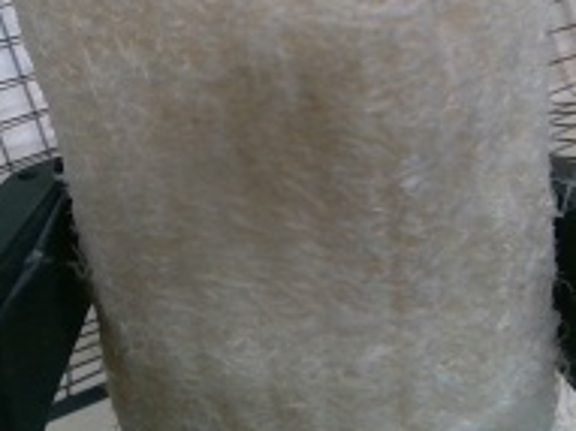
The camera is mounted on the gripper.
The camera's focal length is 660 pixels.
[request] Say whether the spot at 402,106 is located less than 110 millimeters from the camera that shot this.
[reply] yes
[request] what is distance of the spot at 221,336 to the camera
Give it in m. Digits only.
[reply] 0.071
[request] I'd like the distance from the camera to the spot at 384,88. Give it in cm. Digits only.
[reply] 6.0
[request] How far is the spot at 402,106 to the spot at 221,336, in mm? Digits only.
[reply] 31
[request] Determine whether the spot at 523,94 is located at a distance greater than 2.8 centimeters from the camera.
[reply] yes
